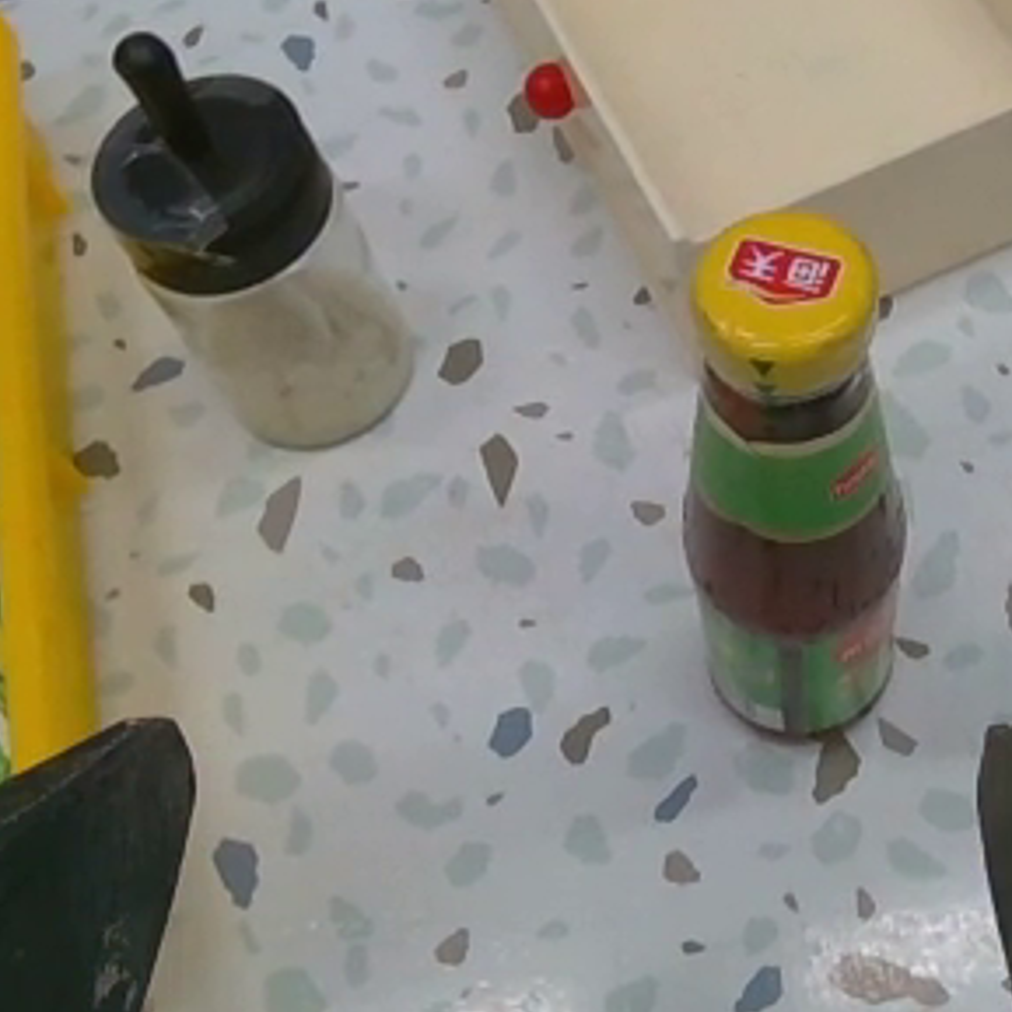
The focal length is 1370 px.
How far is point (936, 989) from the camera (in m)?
0.362
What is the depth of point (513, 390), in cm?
46.3
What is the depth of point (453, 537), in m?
0.439
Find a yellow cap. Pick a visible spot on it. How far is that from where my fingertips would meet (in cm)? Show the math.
Where the fingertips would meet: pixel (580, 758), depth ≈ 14.8 cm
Yellow cap: pixel (786, 292), depth ≈ 23.7 cm
Forward = object depth − fingertip depth = 23.7 − 14.8 = 8.9 cm
Right of the fingertips ≈ 3.1 cm
Down from the fingertips ≈ -6.6 cm
Straight-line distance = √(forward² + right² + down²) = √(8.9² + 3.1² + (-6.6)²) = 11.5 cm
